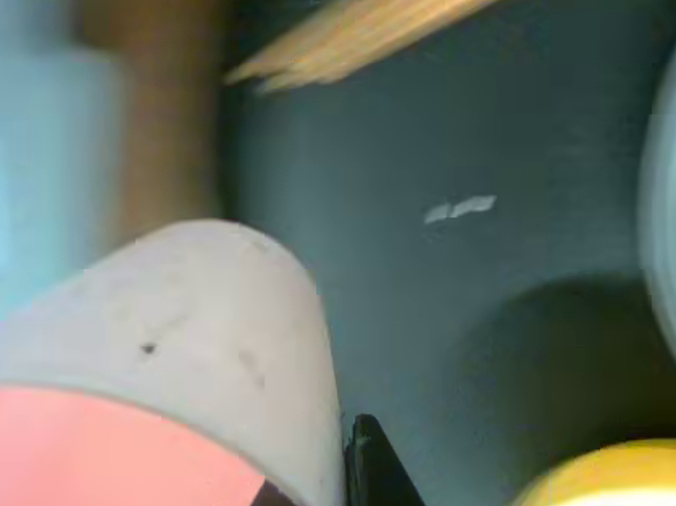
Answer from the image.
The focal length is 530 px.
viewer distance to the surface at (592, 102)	5.8 inches
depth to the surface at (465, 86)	6.4 inches
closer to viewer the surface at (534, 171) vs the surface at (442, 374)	The surface at (534, 171)
